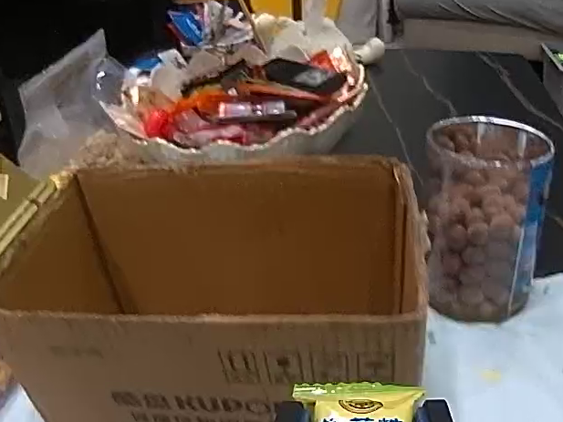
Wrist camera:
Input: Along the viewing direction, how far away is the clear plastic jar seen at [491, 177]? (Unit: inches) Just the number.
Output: 15.0
